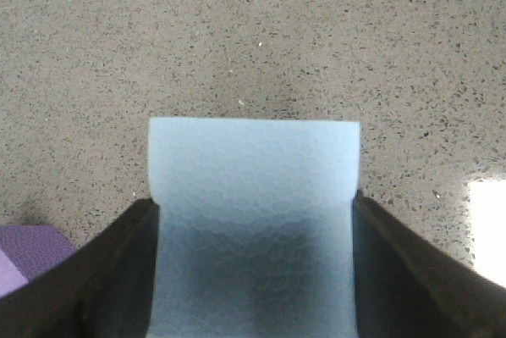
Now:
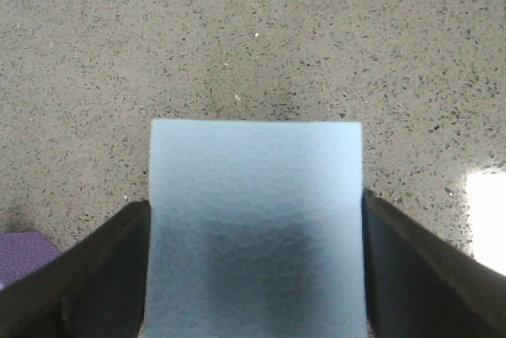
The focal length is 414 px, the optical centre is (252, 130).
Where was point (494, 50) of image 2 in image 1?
[481, 63]
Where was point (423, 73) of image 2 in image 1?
[415, 83]
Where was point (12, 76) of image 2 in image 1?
[29, 78]
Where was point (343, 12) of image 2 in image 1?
[341, 24]
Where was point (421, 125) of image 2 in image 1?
[412, 132]
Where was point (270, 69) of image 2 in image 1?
[272, 76]
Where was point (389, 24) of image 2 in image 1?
[384, 36]
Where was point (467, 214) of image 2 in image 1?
[453, 215]
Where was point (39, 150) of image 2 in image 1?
[53, 148]
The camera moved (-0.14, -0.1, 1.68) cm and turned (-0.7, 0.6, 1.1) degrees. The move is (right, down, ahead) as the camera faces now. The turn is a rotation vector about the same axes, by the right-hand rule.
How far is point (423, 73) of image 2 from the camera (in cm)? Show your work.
In image 1: (415, 83)
Lens distortion: small
Without the rotation = (415, 83) rotated by (0.7, -0.6, -1.1) degrees = (409, 75)
Disparity in x = 409 - 423 = -14 px
Pixels from centre = 409 - 252 = 157 px
Depth = (focal length * move right - pixels from centre * move ahead) / disparity = (414 * (-0.14) - 157 * 1.68) / (-14) = (-57.96 - 263.76) / (-14) = -321.72 / (-14) = 23.0 cm
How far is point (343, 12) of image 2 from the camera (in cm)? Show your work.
In image 1: (341, 24)
Lens distortion: small
Without the rotation = (341, 24) rotated by (0.7, -0.6, -1.1) degrees = (335, 17)
Disparity in x = 335 - 343 = -8 px, too small to triangulate
Depth by eye: about 25.7 cm
